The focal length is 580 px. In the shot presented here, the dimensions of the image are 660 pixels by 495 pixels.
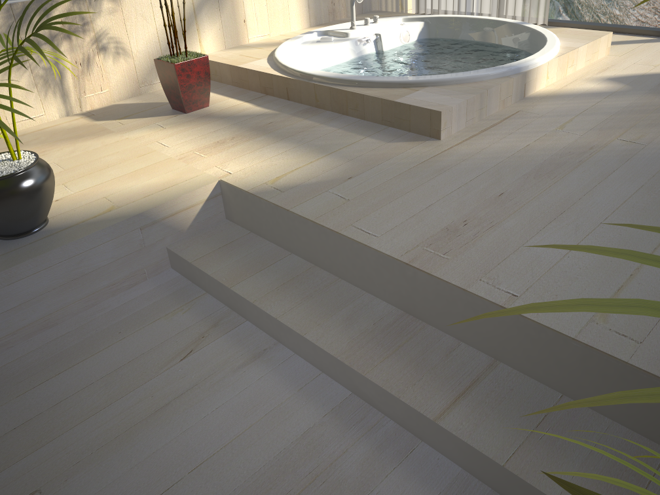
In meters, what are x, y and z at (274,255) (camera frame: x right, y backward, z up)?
(-0.20, -2.05, -0.03)

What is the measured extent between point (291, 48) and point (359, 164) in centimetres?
153

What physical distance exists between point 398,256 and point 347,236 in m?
0.20

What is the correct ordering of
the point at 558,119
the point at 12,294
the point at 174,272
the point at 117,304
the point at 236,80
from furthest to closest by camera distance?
the point at 236,80, the point at 558,119, the point at 174,272, the point at 117,304, the point at 12,294

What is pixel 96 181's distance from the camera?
7.48 ft

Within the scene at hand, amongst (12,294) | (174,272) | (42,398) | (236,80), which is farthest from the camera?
(236,80)

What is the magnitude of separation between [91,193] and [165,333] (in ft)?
2.27

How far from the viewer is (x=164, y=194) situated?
2.14 m

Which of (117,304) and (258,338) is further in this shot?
(117,304)

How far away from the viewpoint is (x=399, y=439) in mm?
1464

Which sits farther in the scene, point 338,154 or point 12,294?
point 338,154

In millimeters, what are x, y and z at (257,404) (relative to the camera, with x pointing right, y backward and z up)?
(-195, -1589, -423)

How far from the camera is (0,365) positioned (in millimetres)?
1801

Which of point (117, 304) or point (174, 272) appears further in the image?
point (174, 272)

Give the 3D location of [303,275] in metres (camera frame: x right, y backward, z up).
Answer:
(-0.09, -1.93, -0.09)

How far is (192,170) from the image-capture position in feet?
7.57

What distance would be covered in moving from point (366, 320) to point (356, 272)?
0.18 metres

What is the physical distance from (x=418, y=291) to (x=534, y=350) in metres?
0.35

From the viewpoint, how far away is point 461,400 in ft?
4.69

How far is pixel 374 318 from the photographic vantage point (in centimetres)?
171

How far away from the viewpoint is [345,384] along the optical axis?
63.4 inches

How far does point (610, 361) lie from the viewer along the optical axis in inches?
50.5

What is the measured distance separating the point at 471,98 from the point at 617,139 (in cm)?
60
